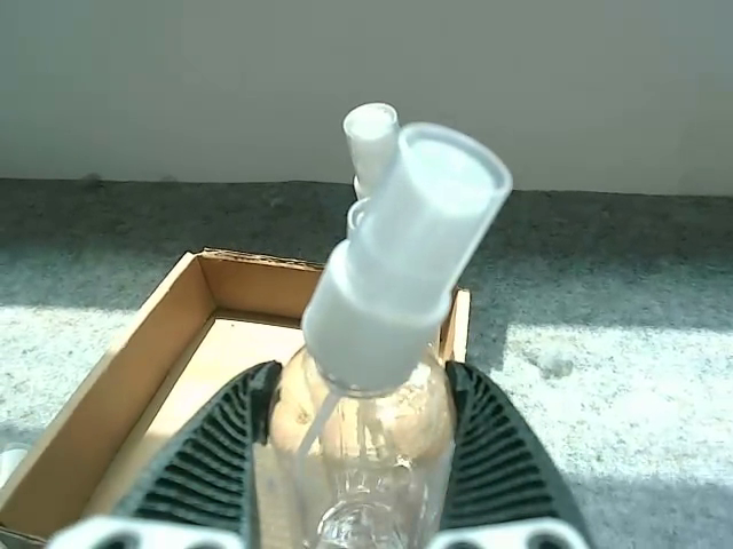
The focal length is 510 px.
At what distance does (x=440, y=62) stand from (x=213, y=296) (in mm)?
213

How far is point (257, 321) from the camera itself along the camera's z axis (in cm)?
29.7

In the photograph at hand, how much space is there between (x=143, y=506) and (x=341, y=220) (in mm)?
310

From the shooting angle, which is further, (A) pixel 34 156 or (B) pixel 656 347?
(A) pixel 34 156

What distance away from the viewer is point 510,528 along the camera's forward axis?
76 millimetres

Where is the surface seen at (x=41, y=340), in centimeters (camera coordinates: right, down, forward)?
(-19.0, 3.7, 29.1)

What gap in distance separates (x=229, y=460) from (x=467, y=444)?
0.04 m

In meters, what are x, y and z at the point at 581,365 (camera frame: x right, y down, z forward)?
(0.107, 0.048, 0.275)

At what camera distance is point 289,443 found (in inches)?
4.33

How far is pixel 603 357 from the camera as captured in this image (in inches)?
10.99

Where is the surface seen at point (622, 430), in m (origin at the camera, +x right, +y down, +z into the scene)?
(0.115, 0.074, 0.245)

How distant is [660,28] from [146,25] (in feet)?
1.09

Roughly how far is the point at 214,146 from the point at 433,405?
34.8cm

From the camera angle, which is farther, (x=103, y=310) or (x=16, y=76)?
(x=16, y=76)

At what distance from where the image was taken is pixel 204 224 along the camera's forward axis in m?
0.38

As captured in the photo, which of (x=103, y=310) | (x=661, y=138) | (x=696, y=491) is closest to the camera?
(x=696, y=491)

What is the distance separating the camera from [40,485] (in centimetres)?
19.0

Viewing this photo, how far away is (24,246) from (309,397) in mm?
342

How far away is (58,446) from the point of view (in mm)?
199

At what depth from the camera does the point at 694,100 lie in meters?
0.35

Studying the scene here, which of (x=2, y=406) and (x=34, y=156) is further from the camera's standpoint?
(x=34, y=156)

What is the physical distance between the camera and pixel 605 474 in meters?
0.23

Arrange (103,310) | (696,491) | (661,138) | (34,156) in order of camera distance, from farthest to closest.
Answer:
(34,156), (661,138), (103,310), (696,491)
